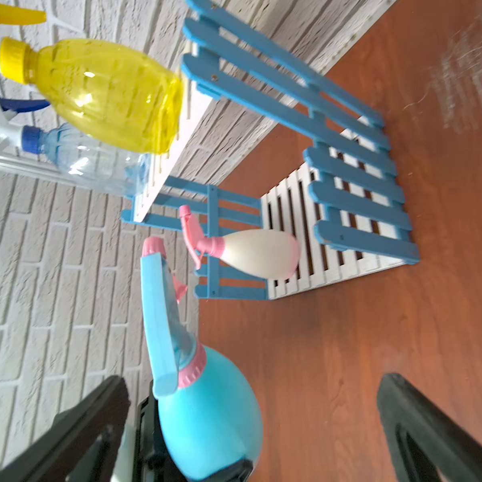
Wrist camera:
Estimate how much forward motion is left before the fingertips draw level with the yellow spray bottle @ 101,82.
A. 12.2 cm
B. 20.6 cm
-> B
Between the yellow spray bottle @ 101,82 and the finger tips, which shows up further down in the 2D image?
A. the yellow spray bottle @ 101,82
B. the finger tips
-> B
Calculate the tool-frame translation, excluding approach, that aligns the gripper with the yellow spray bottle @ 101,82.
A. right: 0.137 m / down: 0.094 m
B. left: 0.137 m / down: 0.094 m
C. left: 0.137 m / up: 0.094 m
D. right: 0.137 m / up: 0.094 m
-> C
